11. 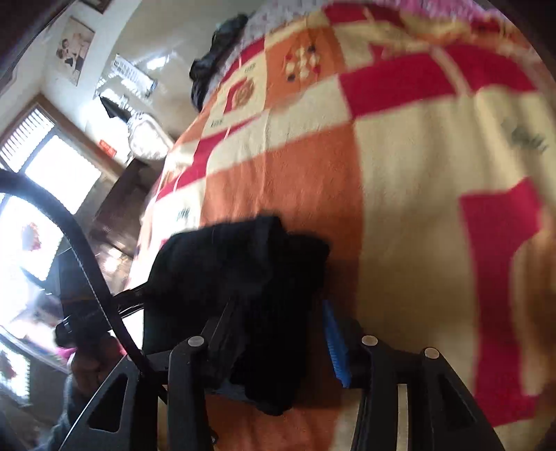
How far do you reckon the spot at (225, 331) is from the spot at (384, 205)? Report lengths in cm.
Estimated: 14.7 cm.
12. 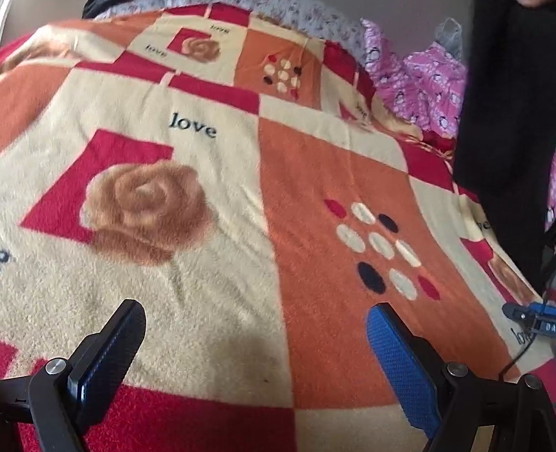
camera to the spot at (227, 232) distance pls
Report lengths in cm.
Roughly 22.5 cm.
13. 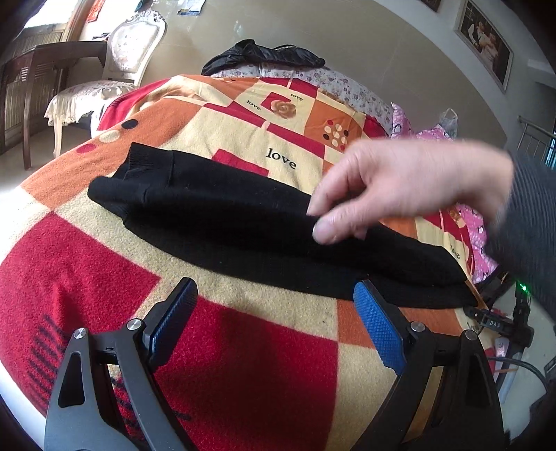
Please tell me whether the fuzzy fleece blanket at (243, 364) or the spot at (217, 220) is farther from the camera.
The spot at (217, 220) is farther.
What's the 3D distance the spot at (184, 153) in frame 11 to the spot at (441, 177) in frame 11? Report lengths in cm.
Looks like 75.3 cm.
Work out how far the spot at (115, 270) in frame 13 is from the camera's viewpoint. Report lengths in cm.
Looks like 11.4 cm.
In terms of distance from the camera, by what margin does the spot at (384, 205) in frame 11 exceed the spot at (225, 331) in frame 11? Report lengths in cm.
Something like 7.4 cm.
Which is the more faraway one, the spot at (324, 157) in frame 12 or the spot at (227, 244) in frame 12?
Farther: the spot at (324, 157) in frame 12
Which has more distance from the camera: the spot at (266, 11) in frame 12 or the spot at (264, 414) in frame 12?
The spot at (266, 11) in frame 12 is the farther one.
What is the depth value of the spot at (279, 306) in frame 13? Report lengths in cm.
About 15.0 cm.
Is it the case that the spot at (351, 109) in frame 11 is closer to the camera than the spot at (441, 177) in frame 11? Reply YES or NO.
NO
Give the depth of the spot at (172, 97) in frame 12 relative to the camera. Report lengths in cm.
That's 32.8 cm.
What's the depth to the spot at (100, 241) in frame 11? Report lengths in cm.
The camera is 176.6 cm from the spot at (100, 241) in frame 11.
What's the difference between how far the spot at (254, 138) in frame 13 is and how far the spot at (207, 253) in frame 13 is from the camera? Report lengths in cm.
20.0 cm more distance.
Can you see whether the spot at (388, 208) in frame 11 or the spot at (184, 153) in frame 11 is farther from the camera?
The spot at (184, 153) in frame 11, I'd say.
